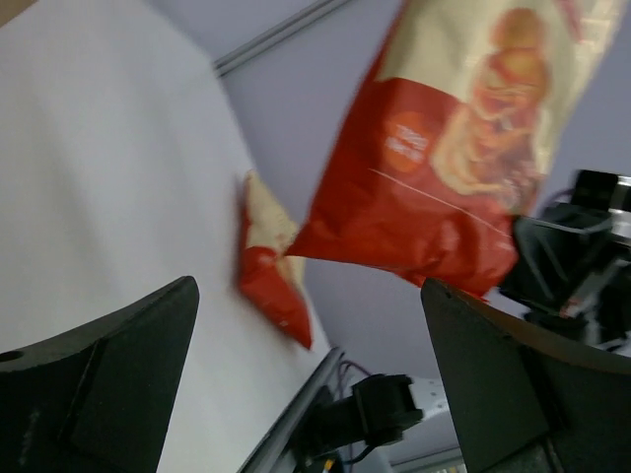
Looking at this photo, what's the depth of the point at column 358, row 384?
55.6 centimeters.
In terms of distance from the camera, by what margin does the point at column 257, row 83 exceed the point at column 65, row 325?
65.5 centimeters.
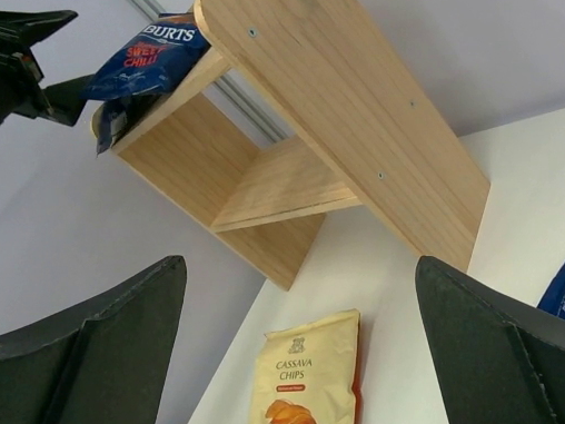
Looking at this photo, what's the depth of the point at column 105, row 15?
86.3 centimeters.
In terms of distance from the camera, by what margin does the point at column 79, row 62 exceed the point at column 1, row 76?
34.7 centimeters.
